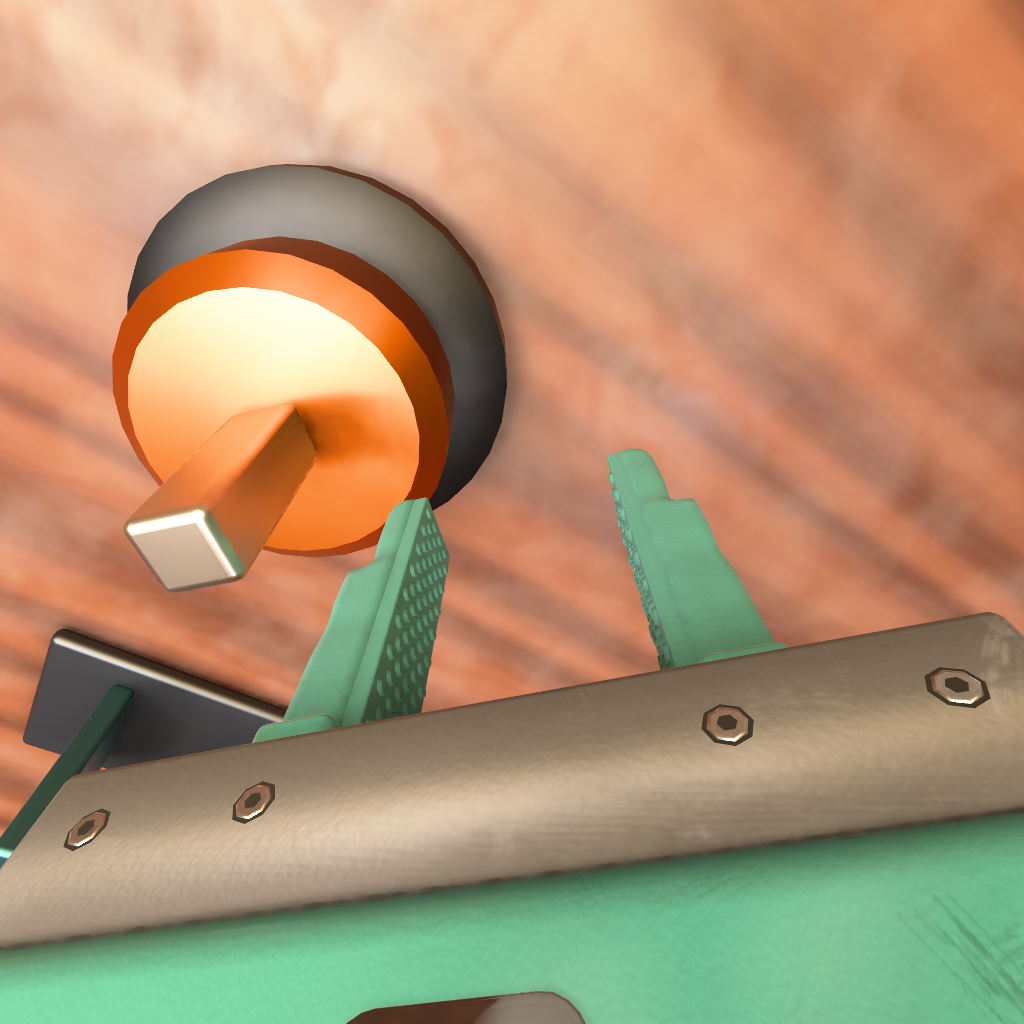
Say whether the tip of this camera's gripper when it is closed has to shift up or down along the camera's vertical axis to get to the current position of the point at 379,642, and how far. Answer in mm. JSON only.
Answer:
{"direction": "down", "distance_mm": 24}

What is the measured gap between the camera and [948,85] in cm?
18.1

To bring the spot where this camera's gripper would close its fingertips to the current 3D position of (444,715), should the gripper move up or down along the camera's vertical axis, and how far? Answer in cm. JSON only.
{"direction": "down", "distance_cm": 2.4}

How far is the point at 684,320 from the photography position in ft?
0.717

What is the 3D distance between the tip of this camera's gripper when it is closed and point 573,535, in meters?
0.121

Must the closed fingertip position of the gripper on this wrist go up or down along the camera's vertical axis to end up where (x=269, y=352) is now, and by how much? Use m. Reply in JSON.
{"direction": "up", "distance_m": 0.043}

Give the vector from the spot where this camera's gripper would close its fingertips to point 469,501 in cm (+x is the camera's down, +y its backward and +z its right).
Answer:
(-0.4, -10.8, -2.2)

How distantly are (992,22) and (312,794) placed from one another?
265 millimetres

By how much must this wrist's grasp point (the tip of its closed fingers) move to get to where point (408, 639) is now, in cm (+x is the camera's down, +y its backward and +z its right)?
(2.6, 4.0, -2.3)

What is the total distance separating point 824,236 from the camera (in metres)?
0.203

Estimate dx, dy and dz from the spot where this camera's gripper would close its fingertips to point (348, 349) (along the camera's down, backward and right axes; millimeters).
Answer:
(-43, -6, -48)

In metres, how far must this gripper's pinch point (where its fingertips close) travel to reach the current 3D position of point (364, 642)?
0.063

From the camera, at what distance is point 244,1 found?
16.9cm

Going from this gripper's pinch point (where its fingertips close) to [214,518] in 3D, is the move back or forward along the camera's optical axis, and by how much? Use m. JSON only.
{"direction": "back", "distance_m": 0.034}

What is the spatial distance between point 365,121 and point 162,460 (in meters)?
0.124

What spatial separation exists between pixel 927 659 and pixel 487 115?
0.642 feet

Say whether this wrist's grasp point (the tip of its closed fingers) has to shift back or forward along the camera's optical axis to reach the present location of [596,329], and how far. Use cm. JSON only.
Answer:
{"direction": "forward", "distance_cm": 6.7}

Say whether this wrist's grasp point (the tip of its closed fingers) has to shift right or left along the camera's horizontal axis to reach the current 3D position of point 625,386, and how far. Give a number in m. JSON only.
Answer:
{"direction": "right", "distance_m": 0.042}

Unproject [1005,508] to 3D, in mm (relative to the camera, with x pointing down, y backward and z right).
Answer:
(-2, -264, 225)

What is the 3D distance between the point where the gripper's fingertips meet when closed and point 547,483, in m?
0.104
